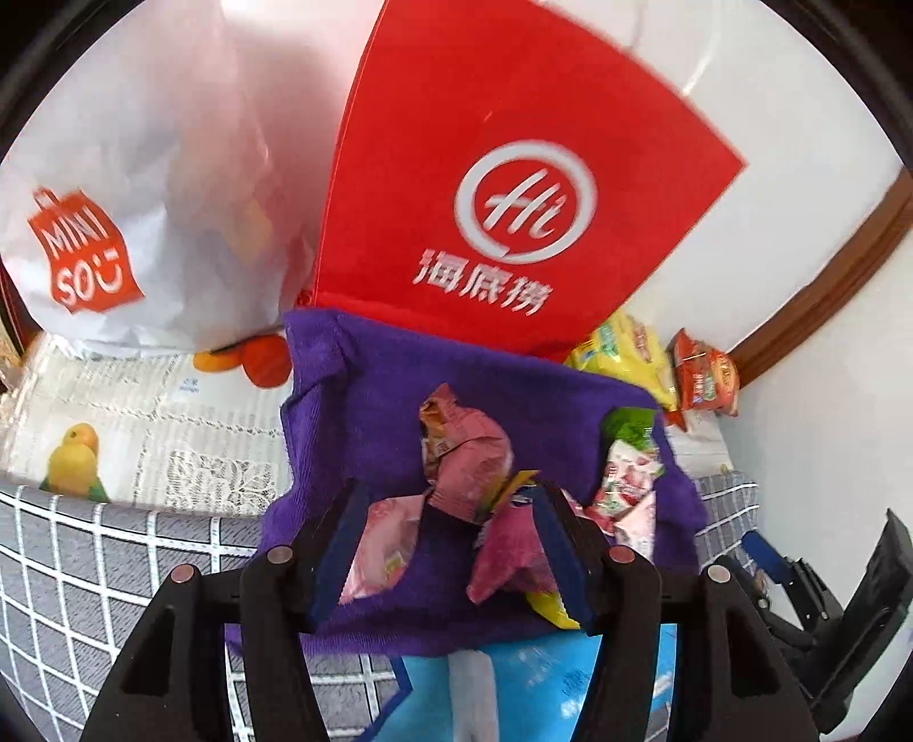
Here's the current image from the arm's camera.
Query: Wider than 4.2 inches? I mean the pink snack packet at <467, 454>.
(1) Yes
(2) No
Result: (2)
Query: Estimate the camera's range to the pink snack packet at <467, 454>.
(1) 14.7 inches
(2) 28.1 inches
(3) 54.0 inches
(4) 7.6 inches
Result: (4)
